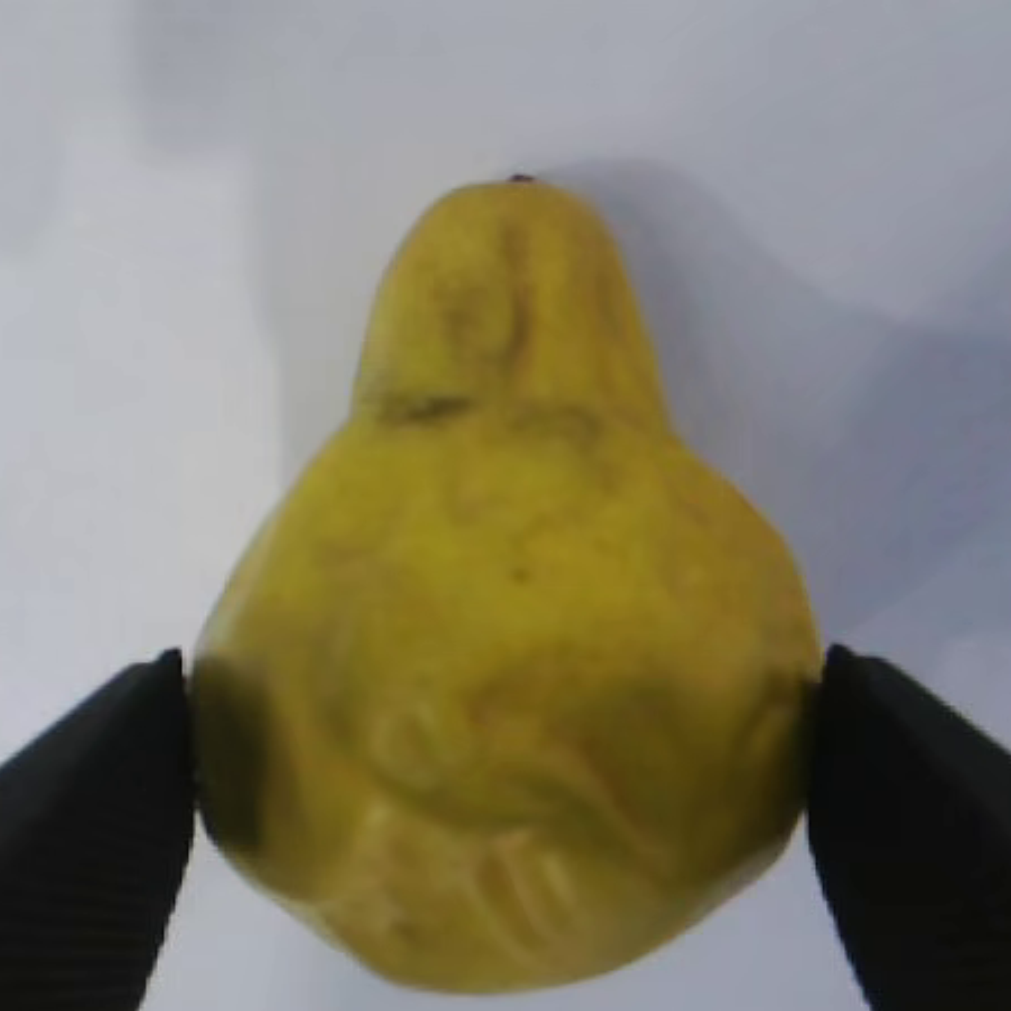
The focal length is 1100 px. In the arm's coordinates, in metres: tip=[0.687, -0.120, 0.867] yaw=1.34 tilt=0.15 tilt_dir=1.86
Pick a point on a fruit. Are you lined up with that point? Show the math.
Fruit: at (506, 654)
Going straight down, the gripper lands at: (499, 729)
Error right in the picture ≈ -0.001 m
Error up in the picture ≈ 0.018 m
Picture right, in the arm's axes = (cos(yaw), sin(yaw)) = (cos(1.34), sin(1.34)) = (0.229, 0.973)
Picture up, in the arm's axes = (-sin(yaw), cos(yaw)) = (-0.973, 0.229)
Move = error right * picture right + error up * picture up = -0.001 * (0.229, 0.973) + 0.018 * (-0.973, 0.229) = (-0.018, 0.003) m
Target = tip + move = (0.687, -0.120) + (-0.018, 0.003) = (0.669, -0.117) m
Length of the move = sqrt((-0.018)^2 + 0.003^2) = 0.018 m
Lined up (within 0.02 m)? 0.018 < 0.02, so yes
